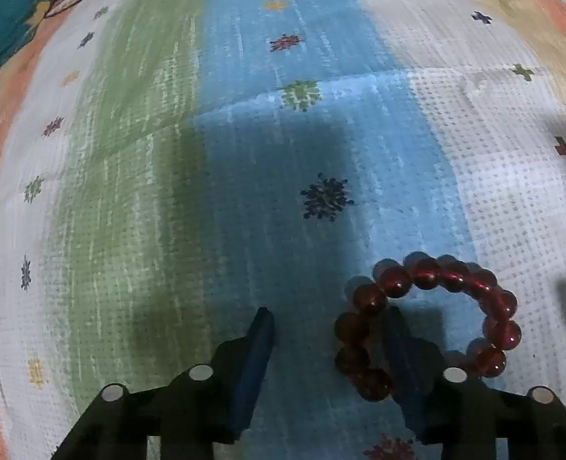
1. Tell me how much more distant point (442,56) is than point (178,382). Report lengths in inches. Roughly is fine. Tell me briefly.
3 in more distance.
2. Tell me how much more distant point (528,22) is than point (338,226). Report lengths in inches. Roughly is fine. Tell me briefly.
1 in more distance.
3. Less than 2.5 in between the lens and point (368,146)? (Y/N)
N
